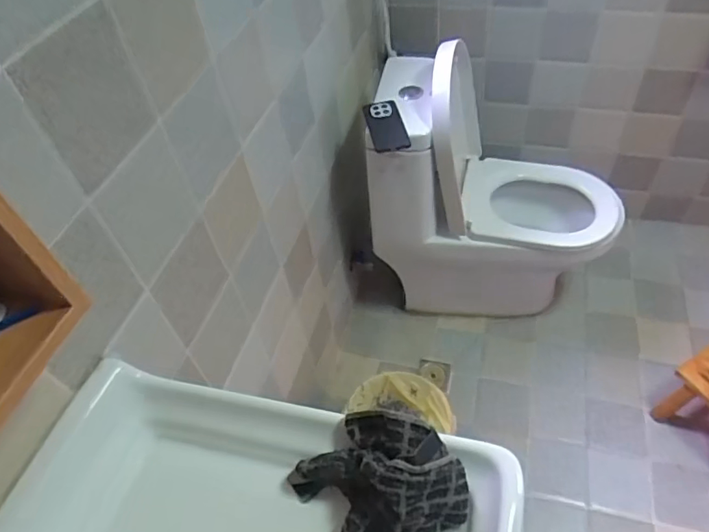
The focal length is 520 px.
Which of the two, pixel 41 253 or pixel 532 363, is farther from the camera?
pixel 532 363

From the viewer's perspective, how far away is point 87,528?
53.9 centimetres

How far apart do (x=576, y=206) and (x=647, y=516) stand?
2.722 feet

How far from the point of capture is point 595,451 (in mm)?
1306

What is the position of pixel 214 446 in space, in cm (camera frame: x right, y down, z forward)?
(-15.5, 20.0, 58.7)

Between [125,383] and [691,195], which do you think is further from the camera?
[691,195]

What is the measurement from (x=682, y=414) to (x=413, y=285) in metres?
0.791

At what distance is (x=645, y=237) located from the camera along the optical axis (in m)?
1.649

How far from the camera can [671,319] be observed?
147.9 centimetres

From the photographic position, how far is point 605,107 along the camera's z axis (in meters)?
1.514

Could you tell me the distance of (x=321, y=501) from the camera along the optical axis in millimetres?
540

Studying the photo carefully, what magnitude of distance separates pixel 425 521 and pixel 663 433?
3.718 ft

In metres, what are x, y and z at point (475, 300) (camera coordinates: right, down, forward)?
(0.370, 0.105, 1.558)

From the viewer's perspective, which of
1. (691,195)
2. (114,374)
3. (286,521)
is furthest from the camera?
(691,195)

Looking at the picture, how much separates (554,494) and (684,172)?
3.517 feet

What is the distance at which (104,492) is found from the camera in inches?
22.04

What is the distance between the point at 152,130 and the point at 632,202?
1549 mm

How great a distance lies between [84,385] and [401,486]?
1.201 ft

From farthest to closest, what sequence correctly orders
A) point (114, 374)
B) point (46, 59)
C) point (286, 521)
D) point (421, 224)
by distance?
point (421, 224) → point (114, 374) → point (286, 521) → point (46, 59)

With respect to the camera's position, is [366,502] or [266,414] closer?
[366,502]

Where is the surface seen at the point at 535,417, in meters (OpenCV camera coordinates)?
(0.499, 0.416, 1.400)

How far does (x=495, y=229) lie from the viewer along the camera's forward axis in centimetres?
128.9

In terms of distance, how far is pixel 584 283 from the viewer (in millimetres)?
1567
